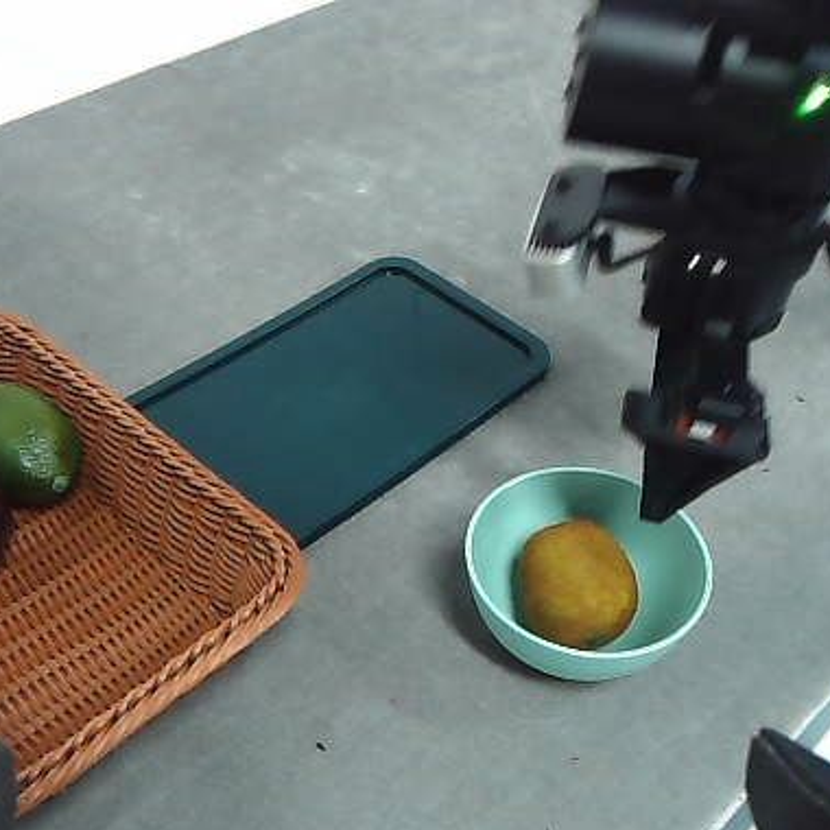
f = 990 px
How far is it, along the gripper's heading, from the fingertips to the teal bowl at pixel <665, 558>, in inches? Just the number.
14.8
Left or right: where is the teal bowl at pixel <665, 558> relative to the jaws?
right
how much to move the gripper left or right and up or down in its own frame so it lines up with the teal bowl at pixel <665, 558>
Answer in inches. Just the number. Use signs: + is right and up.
(5.7, -5.0)
